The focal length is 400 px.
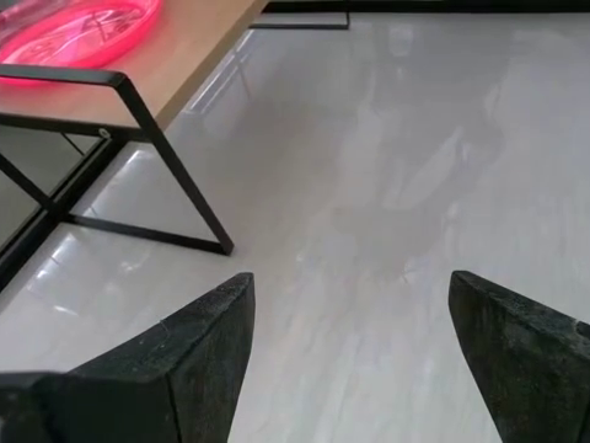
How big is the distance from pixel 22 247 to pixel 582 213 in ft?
1.63

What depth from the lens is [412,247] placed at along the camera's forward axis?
31.9 cm

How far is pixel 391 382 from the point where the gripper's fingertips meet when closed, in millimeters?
179

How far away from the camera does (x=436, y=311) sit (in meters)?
0.28

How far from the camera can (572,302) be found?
0.27 metres

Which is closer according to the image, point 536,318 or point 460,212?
point 536,318

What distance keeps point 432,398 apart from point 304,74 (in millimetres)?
402

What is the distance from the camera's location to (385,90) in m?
0.46

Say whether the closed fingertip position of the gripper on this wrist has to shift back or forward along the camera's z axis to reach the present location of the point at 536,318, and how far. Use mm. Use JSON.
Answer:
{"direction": "back", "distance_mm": 36}

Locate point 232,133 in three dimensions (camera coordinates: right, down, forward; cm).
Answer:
(-7.0, -10.0, 45.7)

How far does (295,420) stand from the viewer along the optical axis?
0.26 metres

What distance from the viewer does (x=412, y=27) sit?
530 mm

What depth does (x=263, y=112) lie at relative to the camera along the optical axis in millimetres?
471

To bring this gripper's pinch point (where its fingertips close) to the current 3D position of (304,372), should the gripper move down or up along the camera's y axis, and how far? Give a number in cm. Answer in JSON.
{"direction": "down", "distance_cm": 8.4}

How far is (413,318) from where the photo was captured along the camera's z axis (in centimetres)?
28.2

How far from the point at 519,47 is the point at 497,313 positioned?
19.64 inches

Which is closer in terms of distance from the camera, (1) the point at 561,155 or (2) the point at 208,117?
(1) the point at 561,155

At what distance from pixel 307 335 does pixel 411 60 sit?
0.37m

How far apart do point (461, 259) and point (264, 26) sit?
0.48 meters

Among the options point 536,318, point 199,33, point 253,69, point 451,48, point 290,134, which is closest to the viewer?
point 536,318

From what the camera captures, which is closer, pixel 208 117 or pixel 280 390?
pixel 280 390

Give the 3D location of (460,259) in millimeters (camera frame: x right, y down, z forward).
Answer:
(129, 29, 304)

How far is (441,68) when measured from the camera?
0.46 metres

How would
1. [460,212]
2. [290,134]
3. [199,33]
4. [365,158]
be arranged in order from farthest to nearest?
[290,134], [365,158], [460,212], [199,33]

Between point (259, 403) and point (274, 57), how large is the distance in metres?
0.44

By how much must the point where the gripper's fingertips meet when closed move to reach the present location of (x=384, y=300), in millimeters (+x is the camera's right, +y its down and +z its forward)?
(51, 39, 186)

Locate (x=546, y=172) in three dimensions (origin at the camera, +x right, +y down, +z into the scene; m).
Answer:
(0.222, -0.043, 0.339)
